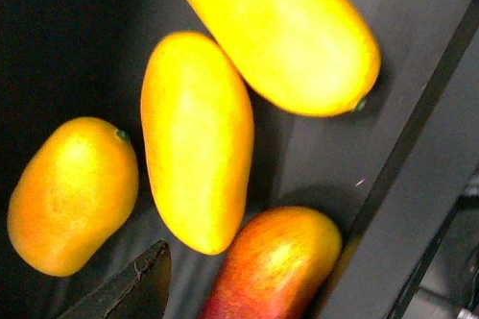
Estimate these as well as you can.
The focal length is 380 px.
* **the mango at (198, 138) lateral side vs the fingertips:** left
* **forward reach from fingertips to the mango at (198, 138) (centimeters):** 10
